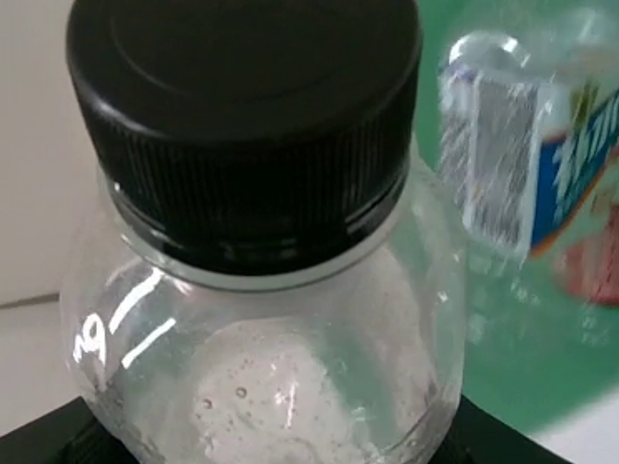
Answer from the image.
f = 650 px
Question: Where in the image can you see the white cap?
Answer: Not in view

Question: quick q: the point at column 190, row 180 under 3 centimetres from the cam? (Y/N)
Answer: N

